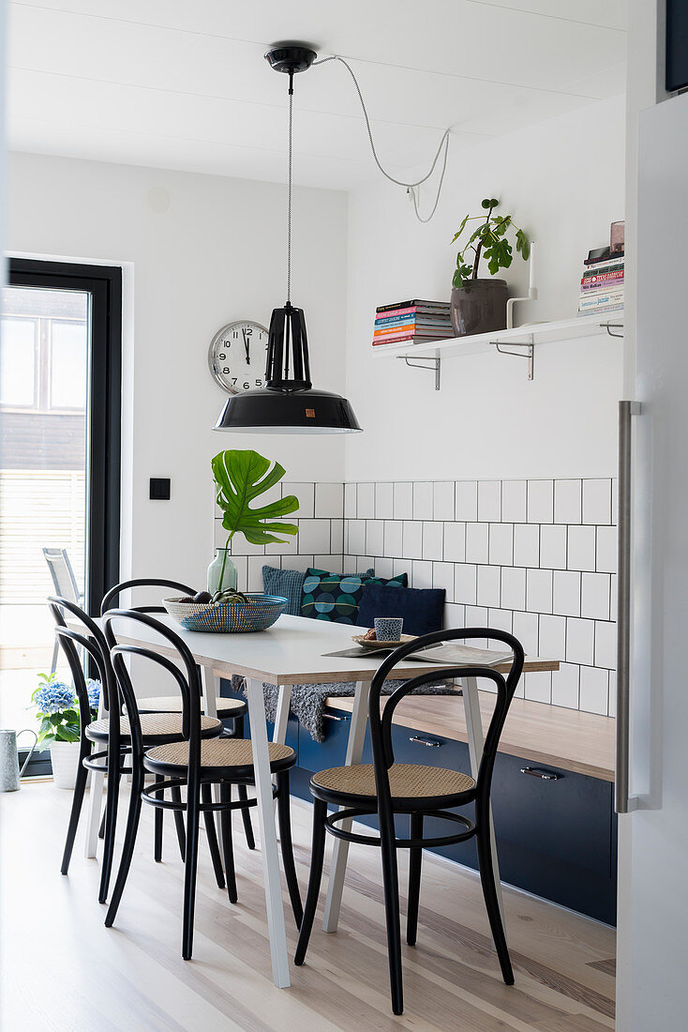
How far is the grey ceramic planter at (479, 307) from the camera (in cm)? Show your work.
Endpoints: (450, 306), (507, 306)
Real size ~ 21.6 cm
Apparent size = 507 - 450 = 57 px
Focal length ~ 1120 px
Depth = focal length * real size / apparent size = 1120 * 21.6 / 57 = 424.4 cm
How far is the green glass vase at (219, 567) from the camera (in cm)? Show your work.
Endpoints: (220, 548), (220, 590)
Real size ~ 13.9 cm
Apparent size = 590 - 548 = 42 px
Depth = focal length * real size / apparent size = 1120 * 13.9 / 42 = 370.7 cm
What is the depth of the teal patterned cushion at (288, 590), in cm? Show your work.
Endpoints: (287, 569), (288, 614)
Real size ~ 20.5 cm
Apparent size = sqrt((288 - 287)**2 + (614 - 569)**2) = 45 px
Depth = focal length * real size / apparent size = 1120 * 20.5 / 45 = 510.2 cm
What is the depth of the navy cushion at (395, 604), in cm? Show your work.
Endpoints: (358, 608), (444, 613)
Real size ~ 35.8 cm
Apparent size = sqrt((444 - 358)**2 + (613 - 608)**2) = 86 px
Depth = focal length * real size / apparent size = 1120 * 35.8 / 86 = 466.2 cm
